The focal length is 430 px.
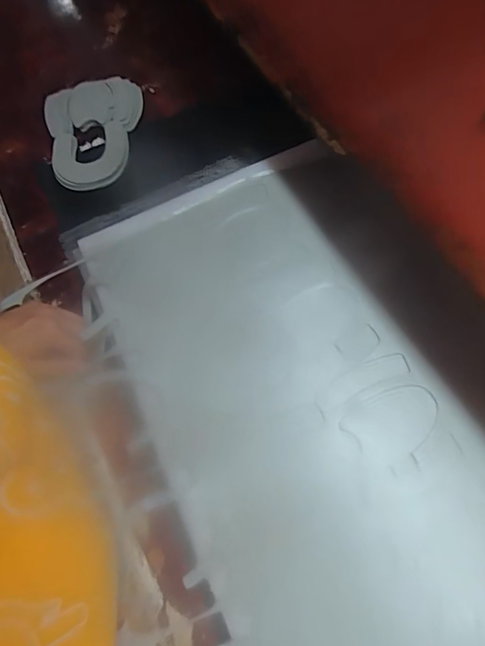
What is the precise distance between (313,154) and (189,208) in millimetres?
142

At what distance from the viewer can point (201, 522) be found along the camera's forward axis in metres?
0.331

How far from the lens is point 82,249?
1.459 ft

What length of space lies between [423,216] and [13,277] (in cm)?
41.4

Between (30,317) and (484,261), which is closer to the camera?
(484,261)

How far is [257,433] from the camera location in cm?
36.5

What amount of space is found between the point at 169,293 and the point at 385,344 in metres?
0.211

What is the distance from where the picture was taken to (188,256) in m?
0.441

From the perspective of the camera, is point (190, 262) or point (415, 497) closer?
point (415, 497)

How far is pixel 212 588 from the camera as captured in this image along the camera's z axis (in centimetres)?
31.6

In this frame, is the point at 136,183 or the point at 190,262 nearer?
the point at 190,262

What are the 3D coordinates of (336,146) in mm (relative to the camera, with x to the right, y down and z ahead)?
(84, -158, 384)

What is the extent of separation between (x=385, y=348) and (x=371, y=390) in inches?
1.64

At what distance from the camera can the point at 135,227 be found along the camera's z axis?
451 millimetres

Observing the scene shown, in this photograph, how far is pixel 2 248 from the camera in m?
0.475

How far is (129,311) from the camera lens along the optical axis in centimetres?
41.4

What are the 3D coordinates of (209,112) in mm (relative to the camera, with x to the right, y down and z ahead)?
(-45, -288, 587)

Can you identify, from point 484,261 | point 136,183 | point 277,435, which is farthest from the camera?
point 136,183

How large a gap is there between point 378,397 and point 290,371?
0.079 meters

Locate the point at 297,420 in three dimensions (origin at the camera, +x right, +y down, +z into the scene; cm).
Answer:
(4.7, 8.4, 36.6)

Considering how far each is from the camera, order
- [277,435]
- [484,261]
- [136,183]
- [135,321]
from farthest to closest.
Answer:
[136,183] > [135,321] > [277,435] > [484,261]

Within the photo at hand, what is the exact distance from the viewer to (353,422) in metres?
0.359

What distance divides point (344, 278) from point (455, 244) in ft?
0.340
